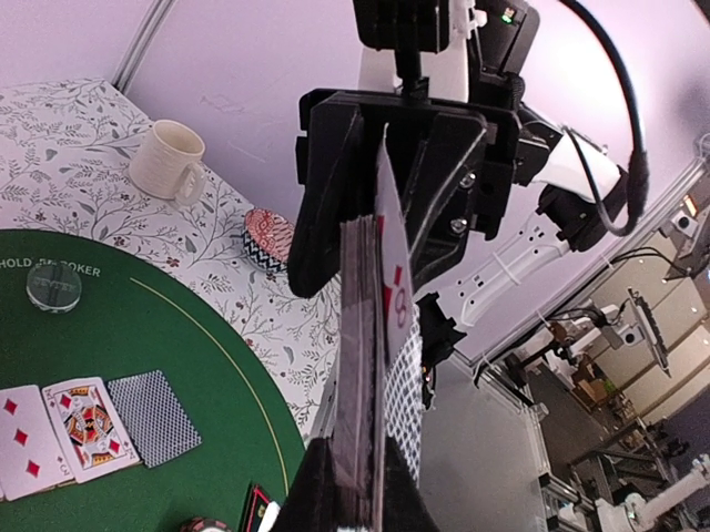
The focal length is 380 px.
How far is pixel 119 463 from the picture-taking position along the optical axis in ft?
0.773

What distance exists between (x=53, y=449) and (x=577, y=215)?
595mm

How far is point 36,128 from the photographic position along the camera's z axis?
0.398m

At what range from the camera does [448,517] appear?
1.404 ft

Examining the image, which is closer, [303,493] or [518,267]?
[303,493]

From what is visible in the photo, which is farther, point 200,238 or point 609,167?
point 200,238

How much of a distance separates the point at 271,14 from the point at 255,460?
70.4cm

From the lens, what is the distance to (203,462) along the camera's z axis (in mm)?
291

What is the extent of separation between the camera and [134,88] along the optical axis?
2.224 ft

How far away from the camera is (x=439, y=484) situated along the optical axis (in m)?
0.468

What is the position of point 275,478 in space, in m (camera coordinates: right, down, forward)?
(-0.076, 0.215, 0.328)

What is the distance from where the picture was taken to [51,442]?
0.671ft

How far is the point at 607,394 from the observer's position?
3843mm

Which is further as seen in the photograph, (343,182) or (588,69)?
(588,69)

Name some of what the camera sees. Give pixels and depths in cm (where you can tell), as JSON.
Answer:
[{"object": "clear disc", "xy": [54, 285]}, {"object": "white mug", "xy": [165, 159], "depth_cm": 46.7}]

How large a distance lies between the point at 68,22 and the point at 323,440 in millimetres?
731

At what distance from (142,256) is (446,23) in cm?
42.4

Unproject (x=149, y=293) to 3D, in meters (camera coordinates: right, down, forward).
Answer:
(-0.229, 0.036, 0.384)
